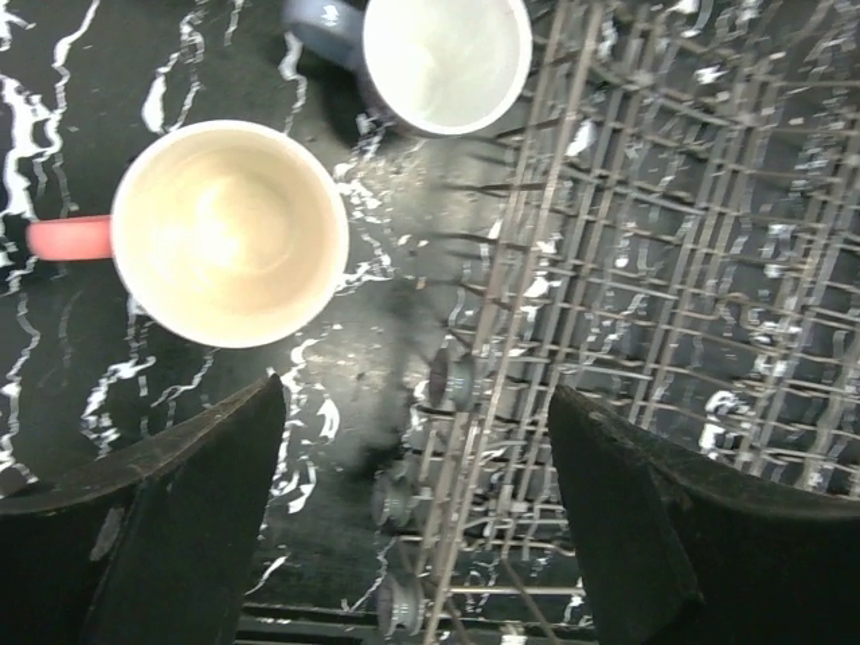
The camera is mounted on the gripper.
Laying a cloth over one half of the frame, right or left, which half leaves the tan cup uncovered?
right
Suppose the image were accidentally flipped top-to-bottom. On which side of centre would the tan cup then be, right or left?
left
